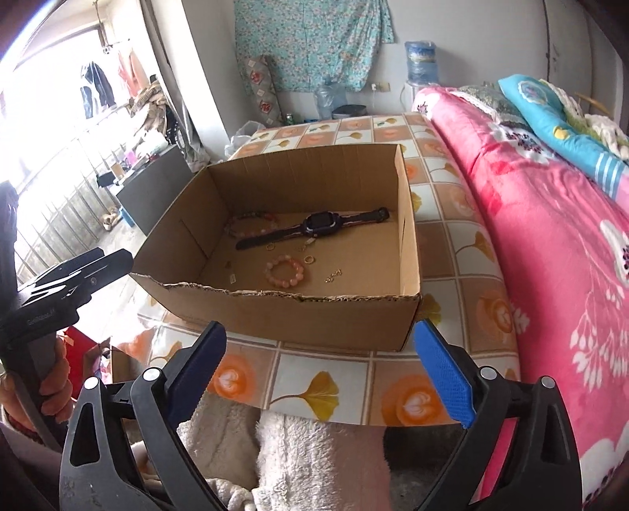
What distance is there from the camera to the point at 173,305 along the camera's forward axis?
240mm

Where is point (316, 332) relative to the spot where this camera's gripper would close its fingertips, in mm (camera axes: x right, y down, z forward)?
(-6, 26, 74)

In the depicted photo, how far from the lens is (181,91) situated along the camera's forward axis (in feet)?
4.15

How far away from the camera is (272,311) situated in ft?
0.60

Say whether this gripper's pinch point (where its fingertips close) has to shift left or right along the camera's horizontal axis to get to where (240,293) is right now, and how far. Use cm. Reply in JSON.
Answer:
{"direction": "left", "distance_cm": 6.1}

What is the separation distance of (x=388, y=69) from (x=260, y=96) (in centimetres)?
106.6

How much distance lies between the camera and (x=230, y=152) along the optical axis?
156.4 centimetres

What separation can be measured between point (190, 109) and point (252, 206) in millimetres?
1721

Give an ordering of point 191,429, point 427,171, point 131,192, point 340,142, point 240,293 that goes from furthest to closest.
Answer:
point 131,192 > point 340,142 > point 427,171 > point 191,429 > point 240,293

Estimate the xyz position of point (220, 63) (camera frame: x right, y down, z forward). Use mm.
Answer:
(-781, -1509, 1280)

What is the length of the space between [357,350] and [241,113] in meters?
2.07

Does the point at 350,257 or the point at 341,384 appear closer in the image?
the point at 341,384

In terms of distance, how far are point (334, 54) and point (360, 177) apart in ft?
6.15

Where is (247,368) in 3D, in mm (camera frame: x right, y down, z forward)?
(-79, 117, 234)

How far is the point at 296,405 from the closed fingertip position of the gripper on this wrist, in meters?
0.13

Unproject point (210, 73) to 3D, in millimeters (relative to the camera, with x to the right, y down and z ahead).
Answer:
(-806, -1349, 1226)

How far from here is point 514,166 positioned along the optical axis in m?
0.31

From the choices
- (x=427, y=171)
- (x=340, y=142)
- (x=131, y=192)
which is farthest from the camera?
(x=131, y=192)

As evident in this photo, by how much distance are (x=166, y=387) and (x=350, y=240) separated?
0.944 feet

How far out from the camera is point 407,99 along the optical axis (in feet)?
5.27

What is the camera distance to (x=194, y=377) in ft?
0.24

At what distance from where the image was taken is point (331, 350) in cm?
23.4

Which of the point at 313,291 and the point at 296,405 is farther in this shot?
the point at 313,291

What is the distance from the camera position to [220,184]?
14.39 inches

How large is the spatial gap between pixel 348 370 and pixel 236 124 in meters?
1.99

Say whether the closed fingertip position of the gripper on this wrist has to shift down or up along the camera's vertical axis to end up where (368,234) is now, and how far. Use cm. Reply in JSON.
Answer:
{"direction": "up", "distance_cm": 7.1}

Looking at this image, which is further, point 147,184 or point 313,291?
point 147,184
